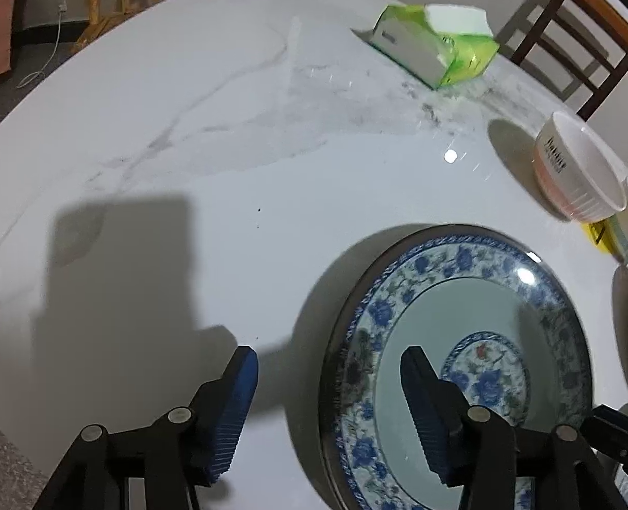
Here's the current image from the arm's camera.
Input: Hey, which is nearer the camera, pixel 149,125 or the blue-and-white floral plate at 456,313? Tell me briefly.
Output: The blue-and-white floral plate at 456,313 sits closer.
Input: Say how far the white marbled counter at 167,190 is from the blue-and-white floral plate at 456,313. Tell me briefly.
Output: They're about 180 mm apart.
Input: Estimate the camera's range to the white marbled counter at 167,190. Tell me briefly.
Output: The white marbled counter at 167,190 sits about 170 mm away.
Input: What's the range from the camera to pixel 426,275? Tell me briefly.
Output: Looks like 163 mm.
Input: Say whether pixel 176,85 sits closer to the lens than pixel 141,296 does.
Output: no
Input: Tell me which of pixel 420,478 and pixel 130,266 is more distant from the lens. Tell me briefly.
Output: The more distant is pixel 130,266.
